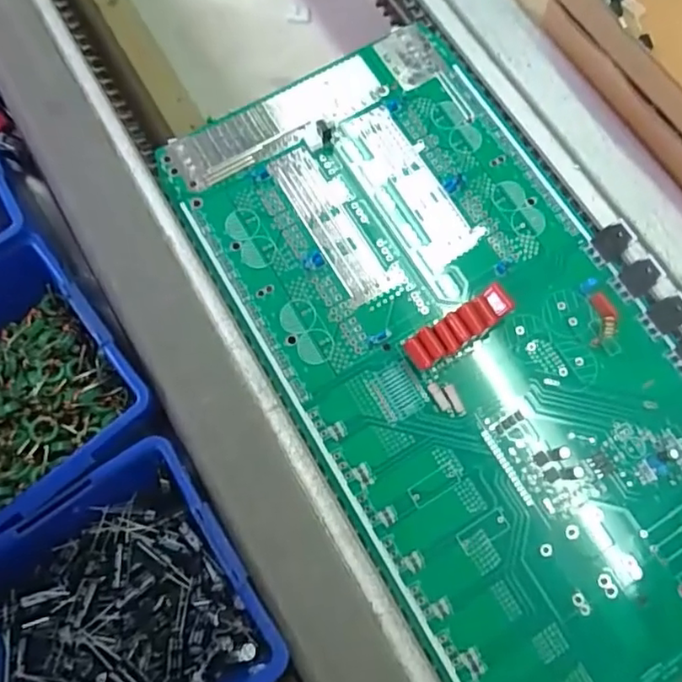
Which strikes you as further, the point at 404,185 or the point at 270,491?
the point at 404,185

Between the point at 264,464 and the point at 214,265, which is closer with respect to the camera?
the point at 264,464

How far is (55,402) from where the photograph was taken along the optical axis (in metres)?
0.34

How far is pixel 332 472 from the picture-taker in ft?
0.93

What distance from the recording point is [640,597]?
10.09 inches

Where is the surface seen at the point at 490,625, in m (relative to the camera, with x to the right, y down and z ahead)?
(0.068, 0.127, 0.260)

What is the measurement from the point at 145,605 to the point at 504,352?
22.1cm

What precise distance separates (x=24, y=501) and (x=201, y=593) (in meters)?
0.09

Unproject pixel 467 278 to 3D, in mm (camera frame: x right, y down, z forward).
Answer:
(68, -34, 303)

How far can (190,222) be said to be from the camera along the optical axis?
0.33 m

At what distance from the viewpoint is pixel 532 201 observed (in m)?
0.31

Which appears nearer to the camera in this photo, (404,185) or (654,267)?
(654,267)

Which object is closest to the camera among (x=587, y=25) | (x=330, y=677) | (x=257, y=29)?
(x=330, y=677)

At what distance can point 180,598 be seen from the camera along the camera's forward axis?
29.9 cm

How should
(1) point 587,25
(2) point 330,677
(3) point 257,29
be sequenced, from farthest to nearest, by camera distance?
1. (3) point 257,29
2. (1) point 587,25
3. (2) point 330,677

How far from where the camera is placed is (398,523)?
0.902 ft

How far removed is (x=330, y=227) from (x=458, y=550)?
17.7 cm

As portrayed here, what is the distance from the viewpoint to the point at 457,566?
26.8 cm

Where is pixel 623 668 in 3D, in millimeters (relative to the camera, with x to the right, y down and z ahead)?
(125, 143, 250)

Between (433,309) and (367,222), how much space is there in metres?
0.06

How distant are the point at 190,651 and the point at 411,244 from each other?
22.7 centimetres

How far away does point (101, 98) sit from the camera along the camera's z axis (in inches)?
13.84

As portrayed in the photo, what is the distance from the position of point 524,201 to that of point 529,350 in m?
0.08
